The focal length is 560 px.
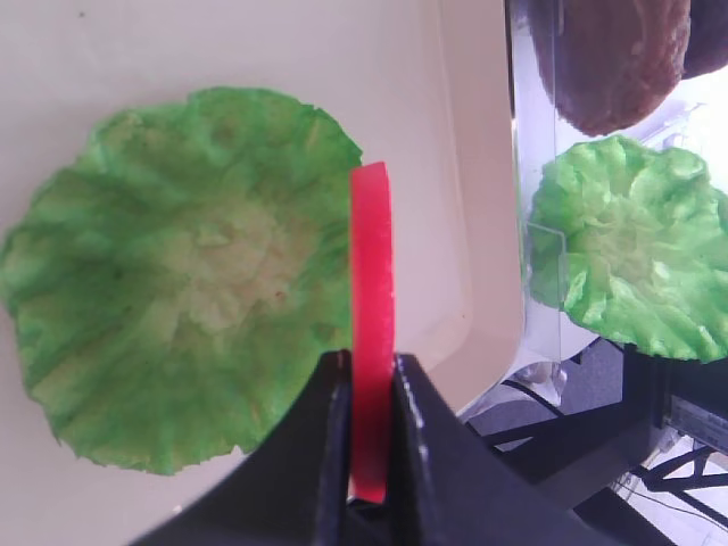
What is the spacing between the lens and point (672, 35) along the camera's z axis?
0.529 feet

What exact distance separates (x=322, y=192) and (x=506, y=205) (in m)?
0.094

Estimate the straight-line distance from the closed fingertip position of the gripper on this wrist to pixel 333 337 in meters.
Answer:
0.084

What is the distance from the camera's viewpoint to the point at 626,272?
273mm

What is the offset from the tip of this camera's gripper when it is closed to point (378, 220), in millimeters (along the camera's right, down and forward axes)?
(1, -33, -14)

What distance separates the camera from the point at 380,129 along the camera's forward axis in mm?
210

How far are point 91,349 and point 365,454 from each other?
0.088 m

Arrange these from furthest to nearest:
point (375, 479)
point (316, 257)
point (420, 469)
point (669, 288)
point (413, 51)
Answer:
point (669, 288)
point (413, 51)
point (316, 257)
point (375, 479)
point (420, 469)

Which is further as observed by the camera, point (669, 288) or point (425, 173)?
point (669, 288)

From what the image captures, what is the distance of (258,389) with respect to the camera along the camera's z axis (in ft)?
0.626

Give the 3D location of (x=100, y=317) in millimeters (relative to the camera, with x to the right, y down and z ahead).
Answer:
(-71, 19, 151)

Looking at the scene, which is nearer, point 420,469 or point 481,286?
point 420,469

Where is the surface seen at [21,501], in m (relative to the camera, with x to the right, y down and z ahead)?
(-0.108, 0.079, 0.175)

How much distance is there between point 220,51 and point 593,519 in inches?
54.71

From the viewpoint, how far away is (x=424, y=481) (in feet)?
0.234

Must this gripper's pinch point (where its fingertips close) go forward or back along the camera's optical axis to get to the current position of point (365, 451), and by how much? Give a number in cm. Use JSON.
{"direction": "back", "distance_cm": 1.7}

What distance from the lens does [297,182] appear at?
6.83 inches

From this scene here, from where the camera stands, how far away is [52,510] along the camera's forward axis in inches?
7.18

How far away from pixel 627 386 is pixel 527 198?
0.265 meters

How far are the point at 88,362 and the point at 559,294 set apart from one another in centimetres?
21.4

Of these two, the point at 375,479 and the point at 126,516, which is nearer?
the point at 375,479

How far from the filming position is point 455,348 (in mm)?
280

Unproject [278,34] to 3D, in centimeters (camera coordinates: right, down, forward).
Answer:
(-2.7, -6.7, 17.5)

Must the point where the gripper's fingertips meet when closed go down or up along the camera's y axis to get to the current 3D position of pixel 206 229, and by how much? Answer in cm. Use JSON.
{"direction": "up", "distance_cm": 3.3}

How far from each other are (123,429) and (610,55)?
7.52 inches

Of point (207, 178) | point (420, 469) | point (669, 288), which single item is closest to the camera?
point (420, 469)

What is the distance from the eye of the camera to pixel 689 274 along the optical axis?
25.2cm
